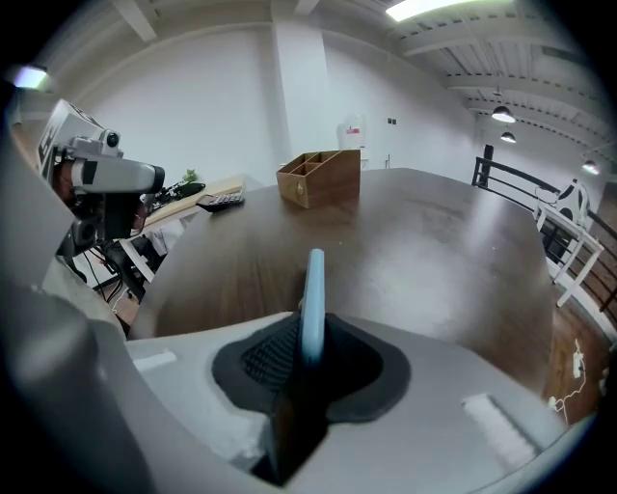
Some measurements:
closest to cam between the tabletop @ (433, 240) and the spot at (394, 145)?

tabletop @ (433, 240)

